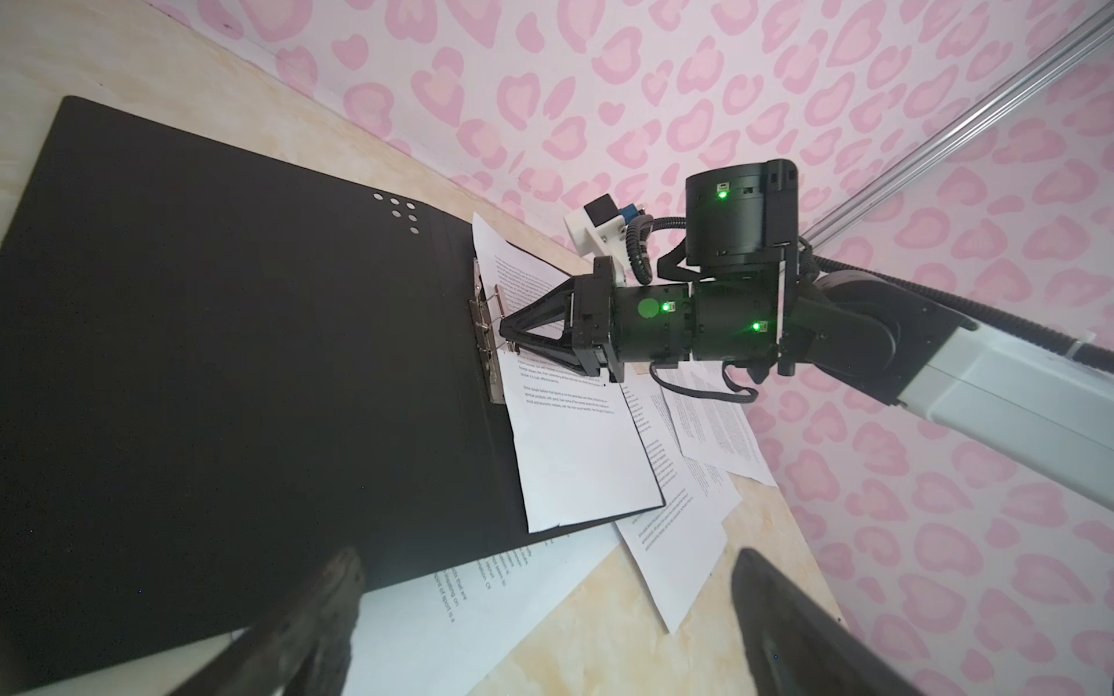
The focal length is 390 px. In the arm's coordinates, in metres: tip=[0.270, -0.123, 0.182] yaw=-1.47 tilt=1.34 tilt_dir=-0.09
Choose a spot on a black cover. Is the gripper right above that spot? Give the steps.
Black cover: at (249, 414)
Going straight down, the gripper lands at: (312, 678)
Gap right in the picture ≈ -0.079 m
Gap up in the picture ≈ 0.107 m
Picture right, in the arm's axes = (cos(yaw), sin(yaw)) = (cos(-1.47), sin(-1.47)) = (0.101, -0.995)
Picture up, in the arm's axes = (-sin(yaw), cos(yaw)) = (0.995, 0.101)
Move = gap right * picture right + gap up * picture up = -0.079 * (0.101, -0.995) + 0.107 * (0.995, 0.101) = (0.098, 0.089) m
Goal = tip + move = (0.270, -0.123) + (0.098, 0.089) = (0.368, -0.034) m
Distance to move = sqrt(0.098^2 + 0.089^2) = 0.132 m
Lined up (within 0.02 m)? 0.132 >= 0.02, so no
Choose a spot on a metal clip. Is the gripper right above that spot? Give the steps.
Metal clip: at (481, 315)
Going straight down, the gripper lands at: (312, 678)
Gap right in the picture ≈ 0.047 m
Gap up in the picture ≈ 0.266 m
Picture right, in the arm's axes = (cos(yaw), sin(yaw)) = (cos(-1.47), sin(-1.47)) = (0.101, -0.995)
Picture up, in the arm's axes = (-sin(yaw), cos(yaw)) = (0.995, 0.101)
Move = gap right * picture right + gap up * picture up = 0.047 * (0.101, -0.995) + 0.266 * (0.995, 0.101) = (0.269, -0.020) m
Goal = tip + move = (0.270, -0.123) + (0.269, -0.020) = (0.539, -0.143) m
Distance to move = sqrt(0.269^2 + (-0.020)^2) = 0.270 m
Lined up (within 0.02 m)? 0.270 >= 0.02, so no
